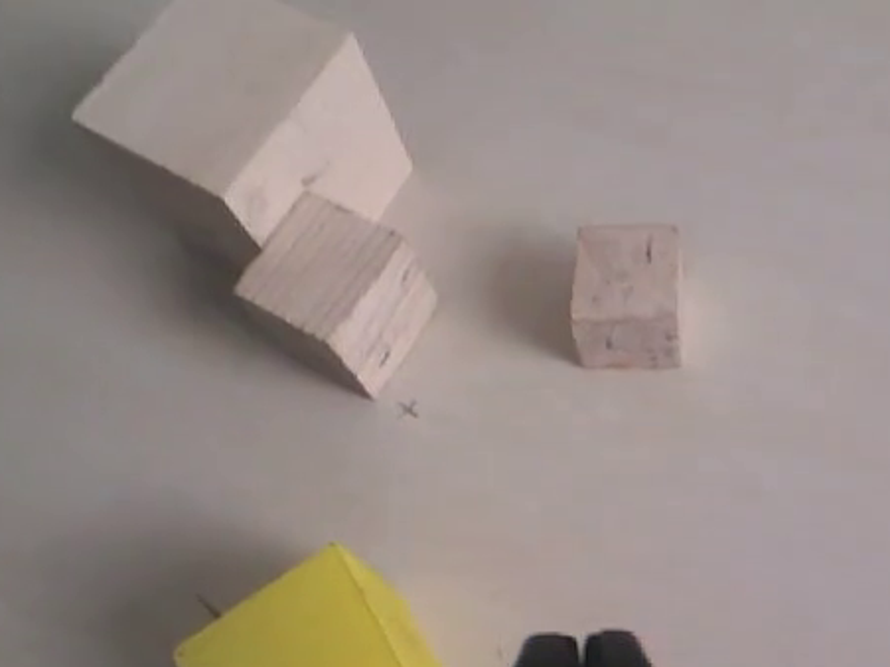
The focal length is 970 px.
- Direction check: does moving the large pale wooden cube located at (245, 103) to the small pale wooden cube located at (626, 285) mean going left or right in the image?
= right
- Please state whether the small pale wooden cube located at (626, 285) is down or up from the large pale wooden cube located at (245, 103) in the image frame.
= down
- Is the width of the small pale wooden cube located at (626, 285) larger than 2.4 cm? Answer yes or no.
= Yes
